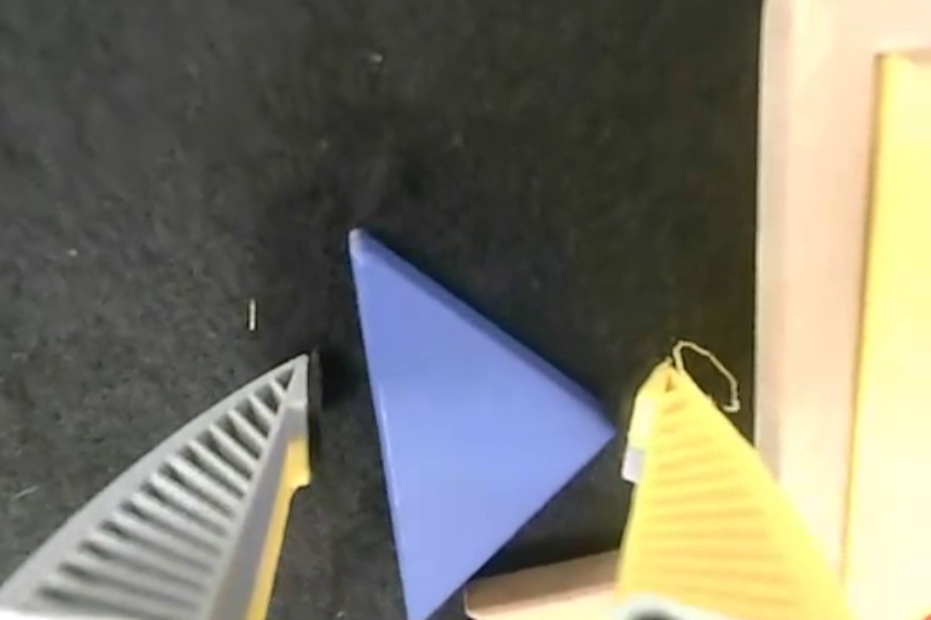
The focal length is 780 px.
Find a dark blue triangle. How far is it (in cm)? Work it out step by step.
Position in the image: (456, 420)
Edges: (378, 429), (589, 395)
Apparent span = sqrt((589 - 378)^2 + (429 - 395)^2) = 214 px
True span ≈ 3.4 cm
Depth = focal length * true span / apparent span = 780 * 3.4 / 214 = 12.4 cm
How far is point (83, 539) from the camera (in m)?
0.088
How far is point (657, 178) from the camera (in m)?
0.115
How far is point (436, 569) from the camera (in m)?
0.133
